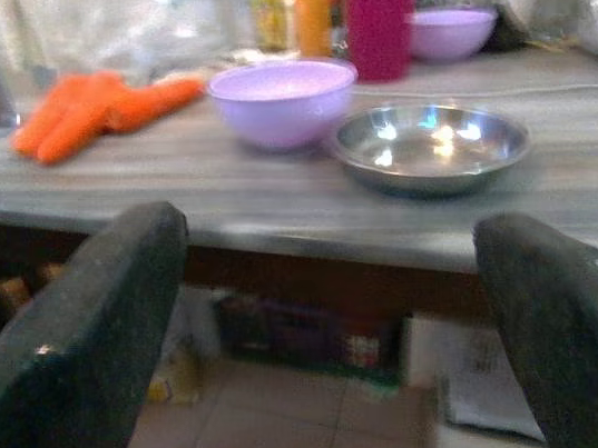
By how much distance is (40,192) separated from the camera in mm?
401

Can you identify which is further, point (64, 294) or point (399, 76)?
point (399, 76)

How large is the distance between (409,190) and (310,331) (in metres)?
0.720

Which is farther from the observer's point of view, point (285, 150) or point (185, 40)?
point (185, 40)

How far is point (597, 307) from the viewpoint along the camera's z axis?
6.4cm

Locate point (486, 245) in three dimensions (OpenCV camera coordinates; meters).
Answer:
(0.041, 0.005, 0.099)

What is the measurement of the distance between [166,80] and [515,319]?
2.269 ft

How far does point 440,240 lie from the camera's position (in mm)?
302

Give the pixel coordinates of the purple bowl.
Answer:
[282, 99]

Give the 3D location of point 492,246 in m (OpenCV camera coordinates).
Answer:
(0.041, 0.005, 0.096)

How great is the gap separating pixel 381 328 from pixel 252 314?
0.928ft

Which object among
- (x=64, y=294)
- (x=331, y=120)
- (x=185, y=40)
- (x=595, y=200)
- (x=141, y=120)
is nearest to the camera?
(x=64, y=294)

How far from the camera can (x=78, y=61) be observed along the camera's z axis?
0.713 meters

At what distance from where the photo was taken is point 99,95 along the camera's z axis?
1.732ft

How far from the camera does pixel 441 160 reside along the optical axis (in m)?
0.383

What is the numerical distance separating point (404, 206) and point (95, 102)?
1.240ft

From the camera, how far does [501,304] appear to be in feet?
0.302

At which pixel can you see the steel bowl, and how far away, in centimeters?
(428, 145), 39.5 centimeters

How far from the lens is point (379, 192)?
13.99 inches
